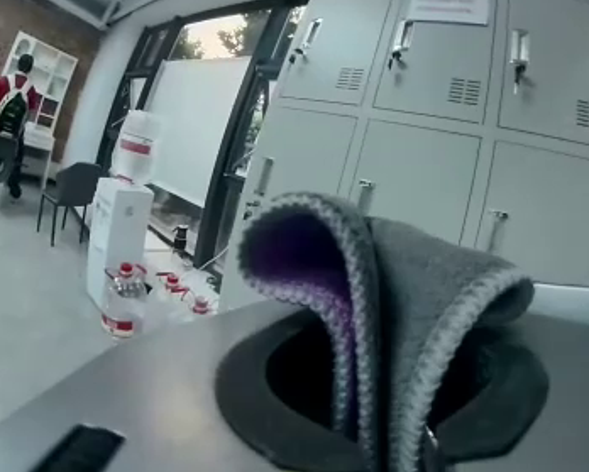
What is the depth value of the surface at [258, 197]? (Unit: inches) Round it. 28 inches
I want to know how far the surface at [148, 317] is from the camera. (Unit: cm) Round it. 146 centimeters
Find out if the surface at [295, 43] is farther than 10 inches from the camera Yes
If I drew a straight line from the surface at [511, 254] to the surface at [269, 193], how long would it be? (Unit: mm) 593 millimeters
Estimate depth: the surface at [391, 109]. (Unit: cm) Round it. 50 centimeters
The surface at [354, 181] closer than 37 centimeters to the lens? No
